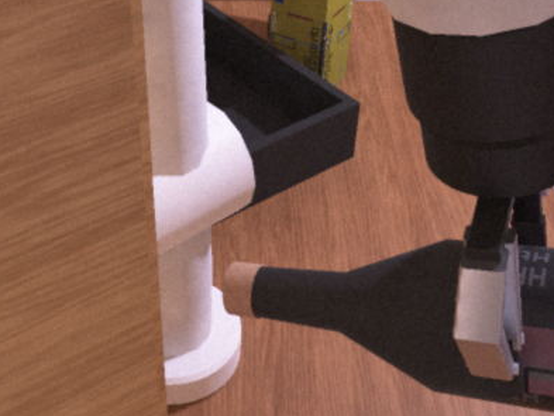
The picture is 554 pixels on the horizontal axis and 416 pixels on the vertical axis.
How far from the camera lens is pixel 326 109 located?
979mm

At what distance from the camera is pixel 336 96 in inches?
37.60

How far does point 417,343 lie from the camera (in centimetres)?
41.1

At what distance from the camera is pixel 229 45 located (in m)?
1.086

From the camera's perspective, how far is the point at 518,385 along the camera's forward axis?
0.386 m

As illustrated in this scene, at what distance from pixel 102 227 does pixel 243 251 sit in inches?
18.73

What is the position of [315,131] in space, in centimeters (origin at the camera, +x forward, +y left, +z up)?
(92.3, -4.0, 8.2)

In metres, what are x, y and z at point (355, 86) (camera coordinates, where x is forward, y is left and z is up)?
(1.106, -0.099, 0.155)

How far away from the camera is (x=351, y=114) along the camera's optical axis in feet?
3.113

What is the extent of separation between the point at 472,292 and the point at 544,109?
70 millimetres

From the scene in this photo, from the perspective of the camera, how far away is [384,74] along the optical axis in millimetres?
1130

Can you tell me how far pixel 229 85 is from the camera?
1093 mm
